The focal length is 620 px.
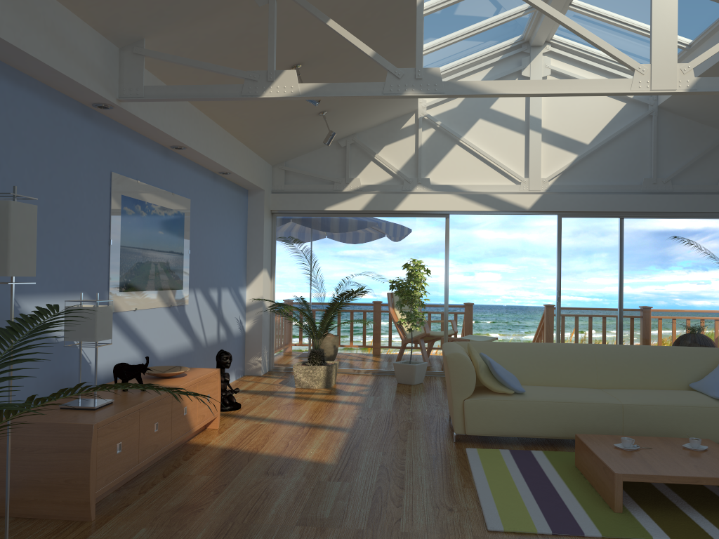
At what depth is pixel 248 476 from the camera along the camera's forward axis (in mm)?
3637

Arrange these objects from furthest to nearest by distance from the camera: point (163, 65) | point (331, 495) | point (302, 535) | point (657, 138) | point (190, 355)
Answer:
point (657, 138), point (190, 355), point (163, 65), point (331, 495), point (302, 535)

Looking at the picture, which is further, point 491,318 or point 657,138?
point 491,318

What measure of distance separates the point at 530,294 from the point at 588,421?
9.80 meters

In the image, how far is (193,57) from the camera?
168 inches

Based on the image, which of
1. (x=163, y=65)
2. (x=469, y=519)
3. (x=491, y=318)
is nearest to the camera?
(x=469, y=519)

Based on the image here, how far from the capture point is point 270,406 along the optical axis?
18.4ft

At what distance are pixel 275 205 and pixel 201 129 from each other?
2.49 metres

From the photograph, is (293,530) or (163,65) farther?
(163,65)

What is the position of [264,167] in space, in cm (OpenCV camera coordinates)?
(-113, -121, 737)

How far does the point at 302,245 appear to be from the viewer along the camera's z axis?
7771 millimetres

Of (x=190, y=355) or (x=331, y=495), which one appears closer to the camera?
(x=331, y=495)

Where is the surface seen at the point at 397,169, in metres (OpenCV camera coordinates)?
(0.47, -1.23, 7.65)

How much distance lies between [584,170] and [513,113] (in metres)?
1.09

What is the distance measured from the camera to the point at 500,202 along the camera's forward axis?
7419 millimetres

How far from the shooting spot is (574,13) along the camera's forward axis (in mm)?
6658

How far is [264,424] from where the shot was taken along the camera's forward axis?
16.2 feet

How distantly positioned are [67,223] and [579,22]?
18.8 feet

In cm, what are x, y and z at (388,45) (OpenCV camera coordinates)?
(25, -191, 530)

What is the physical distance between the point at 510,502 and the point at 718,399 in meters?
2.08

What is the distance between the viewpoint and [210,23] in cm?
391

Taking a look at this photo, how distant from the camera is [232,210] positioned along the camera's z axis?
6.82 metres

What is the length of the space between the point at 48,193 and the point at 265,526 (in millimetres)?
2135
